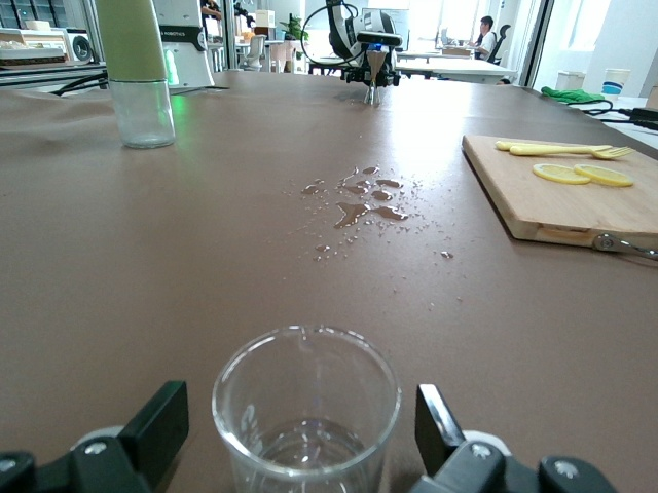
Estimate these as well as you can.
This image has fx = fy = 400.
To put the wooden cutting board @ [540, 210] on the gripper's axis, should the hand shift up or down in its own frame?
Up.
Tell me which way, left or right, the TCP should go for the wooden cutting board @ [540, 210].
Right.
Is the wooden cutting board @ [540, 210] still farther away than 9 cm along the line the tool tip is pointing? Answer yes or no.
Yes.
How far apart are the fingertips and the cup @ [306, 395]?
1 cm.
